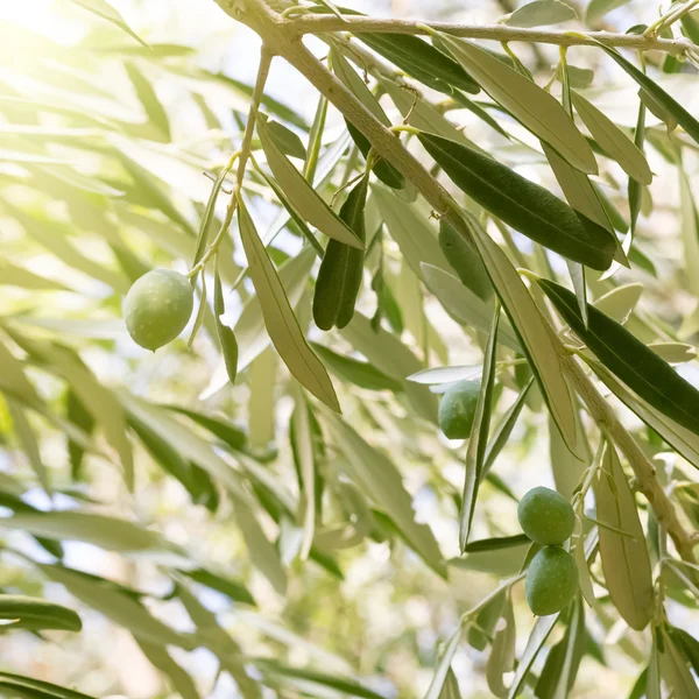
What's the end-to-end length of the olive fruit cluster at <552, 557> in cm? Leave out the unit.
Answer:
3.2
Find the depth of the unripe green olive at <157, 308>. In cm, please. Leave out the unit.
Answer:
33.0
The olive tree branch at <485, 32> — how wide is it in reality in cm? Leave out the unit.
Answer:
0.3
